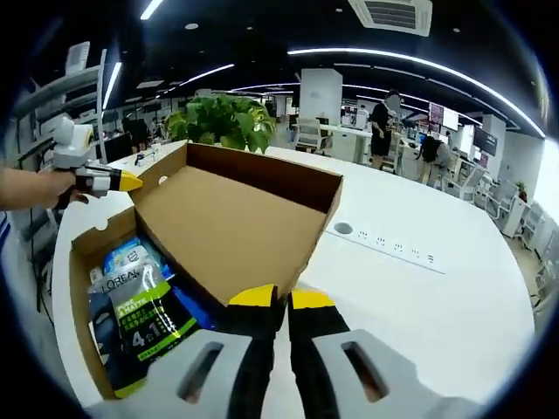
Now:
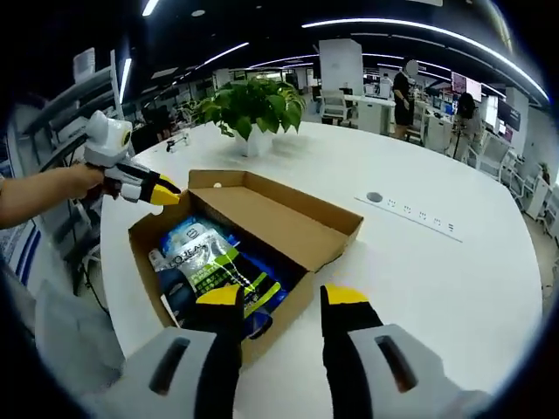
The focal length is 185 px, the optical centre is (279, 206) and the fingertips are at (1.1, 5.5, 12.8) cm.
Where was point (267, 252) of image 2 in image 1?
[200, 293]
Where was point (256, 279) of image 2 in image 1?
[184, 325]
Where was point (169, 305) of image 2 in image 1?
[95, 335]
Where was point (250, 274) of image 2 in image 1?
[178, 317]
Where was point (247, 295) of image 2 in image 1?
[172, 343]
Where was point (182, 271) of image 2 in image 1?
[111, 299]
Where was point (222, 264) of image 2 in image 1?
[151, 298]
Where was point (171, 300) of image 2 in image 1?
[97, 330]
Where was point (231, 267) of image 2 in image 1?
[159, 304]
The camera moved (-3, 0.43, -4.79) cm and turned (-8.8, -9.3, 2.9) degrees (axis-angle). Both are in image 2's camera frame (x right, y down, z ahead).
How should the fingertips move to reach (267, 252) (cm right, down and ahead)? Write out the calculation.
In image 1: (200, 293)
Lens distortion: too large to triangulate
Depth ≈ 21.7 cm
Right of the camera ≈ -1.5 cm
Down from the camera ≈ 5.6 cm
Offset = (right, down, depth) - fingertips = (-1.5, 5.6, 21.7) - (1.1, 5.5, 12.8) = (-2.6, 0.1, 8.9) cm
Between the fingers? no
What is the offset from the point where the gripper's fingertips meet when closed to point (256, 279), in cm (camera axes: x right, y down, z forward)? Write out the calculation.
In image 1: (184, 325)
Lens distortion: too large to triangulate
Depth ≈ 19.2 cm
Right of the camera ≈ -2.6 cm
Down from the camera ≈ 8.2 cm
Offset = (right, down, depth) - fingertips = (-2.6, 8.2, 19.2) - (1.1, 5.5, 12.8) = (-3.7, 2.7, 6.4) cm
Between the fingers? no
